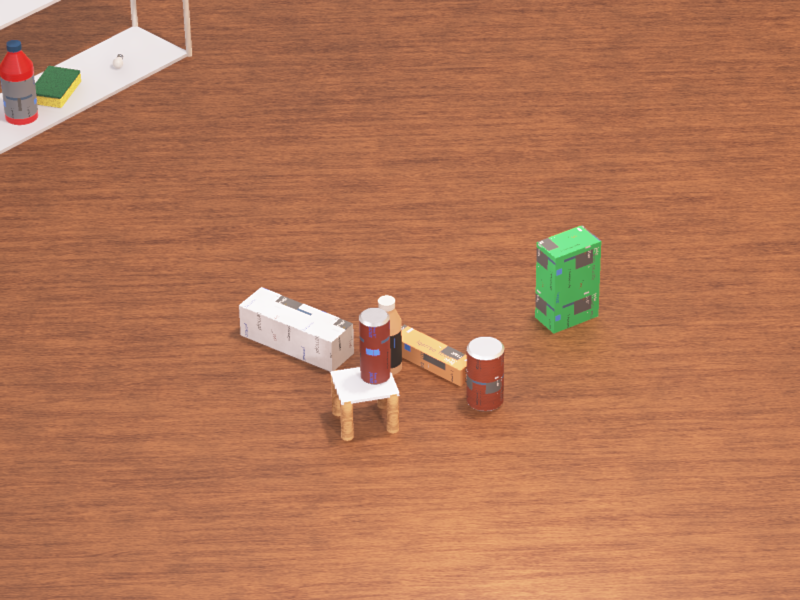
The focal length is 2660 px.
how far away is pixel (463, 354) from the camera in this shot
Use meters.
=> Roughly 4.79 m from the viewpoint.
how far away is pixel (478, 377) from the camera in this shot
Use meters.
=> Roughly 4.67 m from the viewpoint.
how far away is the can at pixel (374, 346) from the camera in this shot
Use meters.
=> Roughly 4.58 m from the viewpoint.
how far away is the box at pixel (567, 279) from the camera in this shot
Use meters.
=> Roughly 4.84 m from the viewpoint.
how far away is pixel (342, 353) from the camera in this shot
Use meters.
=> Roughly 4.82 m from the viewpoint.
how far away is pixel (433, 292) from the camera in this shot
Use meters.
=> Roughly 5.01 m from the viewpoint.
Estimate depth: pixel (633, 214). Use meters.
=> I'd estimate 5.21 m.
Let me know the depth of pixel (270, 200). Use meters.
=> Approximately 5.27 m.
